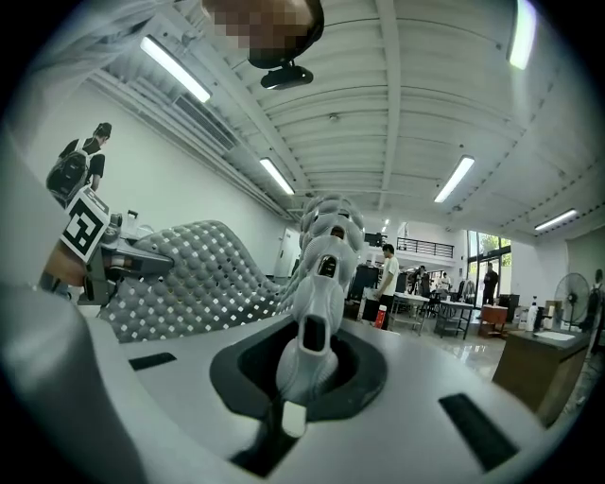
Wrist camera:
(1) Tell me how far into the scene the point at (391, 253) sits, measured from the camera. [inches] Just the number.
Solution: 88.5
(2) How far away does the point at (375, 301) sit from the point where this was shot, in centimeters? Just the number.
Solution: 246.4
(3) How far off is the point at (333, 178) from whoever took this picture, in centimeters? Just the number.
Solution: 278.9
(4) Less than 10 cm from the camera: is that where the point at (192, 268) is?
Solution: nope
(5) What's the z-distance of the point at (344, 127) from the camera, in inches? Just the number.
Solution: 61.9
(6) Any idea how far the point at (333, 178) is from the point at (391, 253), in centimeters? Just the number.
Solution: 186.5
